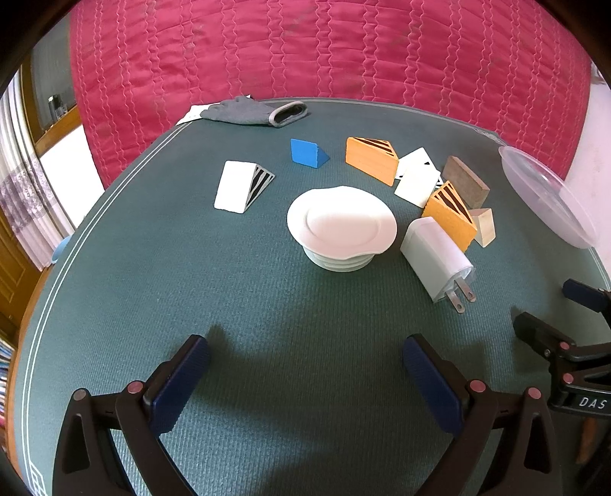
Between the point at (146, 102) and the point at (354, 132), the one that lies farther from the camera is the point at (146, 102).
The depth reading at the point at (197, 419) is 86 mm.
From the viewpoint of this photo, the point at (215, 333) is 114 mm away.
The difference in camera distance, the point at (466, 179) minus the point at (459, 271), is 72 mm.
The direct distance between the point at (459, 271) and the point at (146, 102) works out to 689 mm.
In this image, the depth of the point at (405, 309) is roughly 122 mm.
